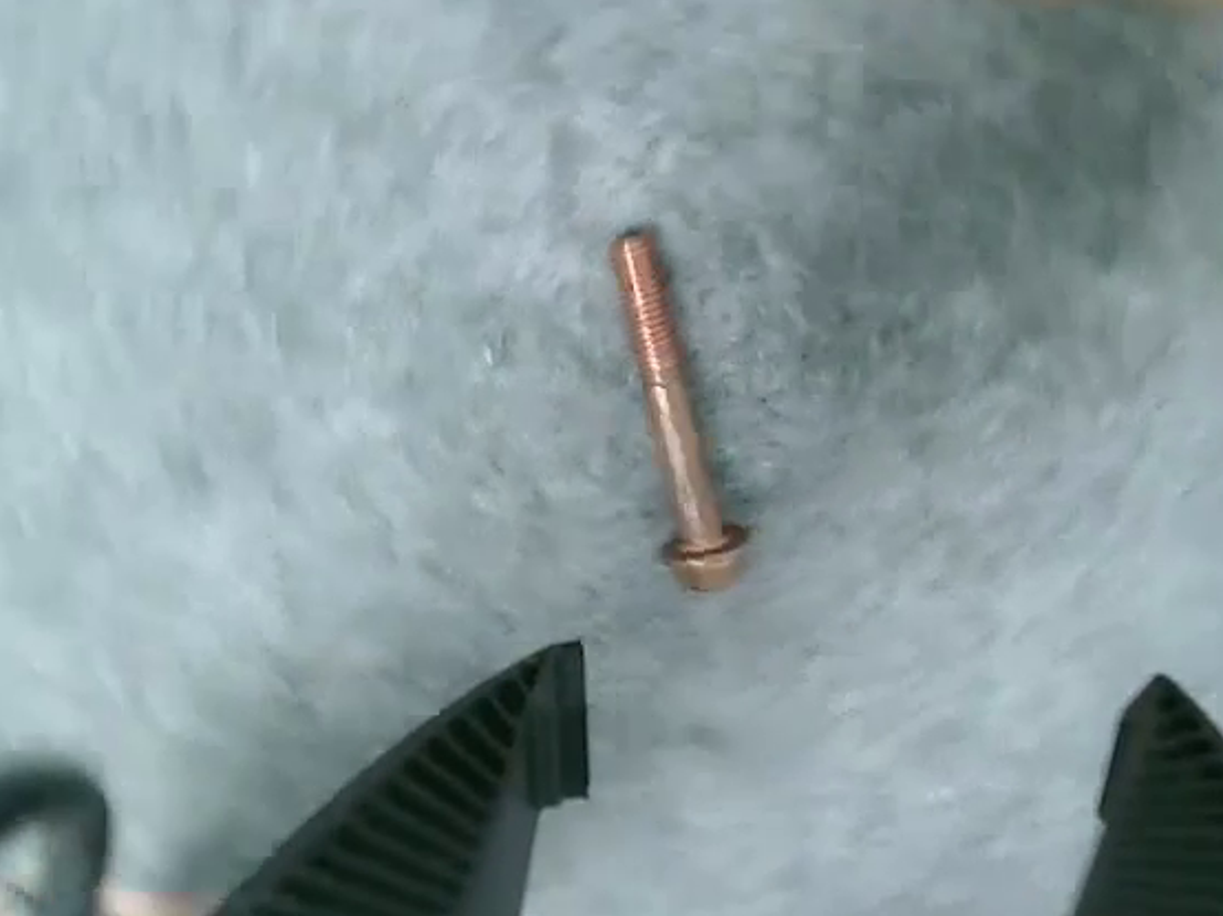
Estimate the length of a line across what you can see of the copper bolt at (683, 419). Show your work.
Real size ≈ 8.1 cm
Edges: (650, 229), (714, 588)
Size in the image = √((714 - 650)² + (588 - 229)²) = 365 px
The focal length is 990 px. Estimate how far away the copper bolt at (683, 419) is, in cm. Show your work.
Distance from the camera = focal length × real size / size in the image = 990 × 8.1 / 365 = 22.0 cm
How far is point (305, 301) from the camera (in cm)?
20.1
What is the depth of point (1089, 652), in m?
0.247
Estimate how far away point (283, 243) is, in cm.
19.7
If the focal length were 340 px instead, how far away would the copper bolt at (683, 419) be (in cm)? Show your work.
Distance from the camera = focal length × real size / size in the image = 340 × 8.1 / 365 = 7.5 cm
